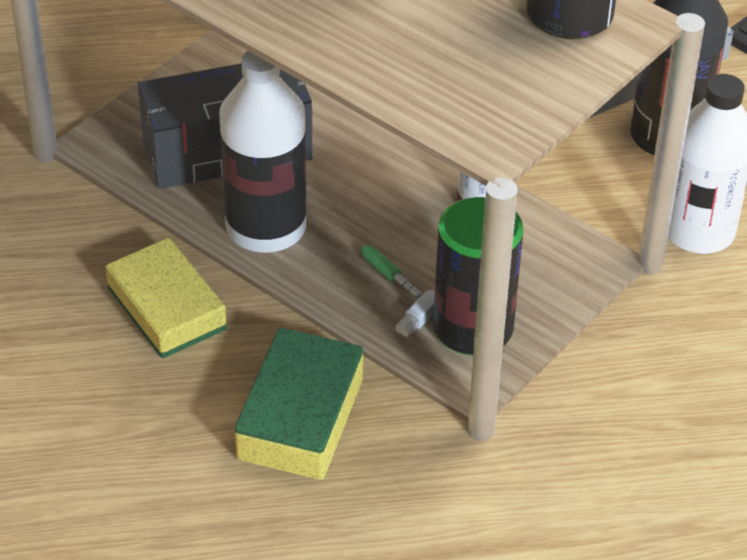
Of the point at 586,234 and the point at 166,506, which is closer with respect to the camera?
the point at 166,506

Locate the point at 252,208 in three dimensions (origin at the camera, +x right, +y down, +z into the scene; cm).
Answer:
(-10.0, -5.9, 167.4)

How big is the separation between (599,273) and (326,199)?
245mm

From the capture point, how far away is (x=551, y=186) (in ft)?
5.841

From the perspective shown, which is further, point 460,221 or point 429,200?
point 429,200

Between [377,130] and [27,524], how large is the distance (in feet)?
1.667

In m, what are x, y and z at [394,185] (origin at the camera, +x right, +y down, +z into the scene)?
(0.018, -0.083, 1.769)

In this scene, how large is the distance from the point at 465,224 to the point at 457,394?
140 mm

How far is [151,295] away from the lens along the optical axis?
5.396 feet

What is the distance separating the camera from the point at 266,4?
60.24 inches

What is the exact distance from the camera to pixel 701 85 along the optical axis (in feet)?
5.735

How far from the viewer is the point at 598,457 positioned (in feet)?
5.162

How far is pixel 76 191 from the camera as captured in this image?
5.795 ft

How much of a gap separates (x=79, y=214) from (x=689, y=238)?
523 millimetres

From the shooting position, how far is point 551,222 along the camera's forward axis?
174.1 centimetres

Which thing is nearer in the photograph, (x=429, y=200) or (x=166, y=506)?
(x=166, y=506)

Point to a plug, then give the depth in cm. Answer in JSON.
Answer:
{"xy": [387, 269], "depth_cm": 168.3}

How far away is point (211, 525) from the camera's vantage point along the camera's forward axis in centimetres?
152.3
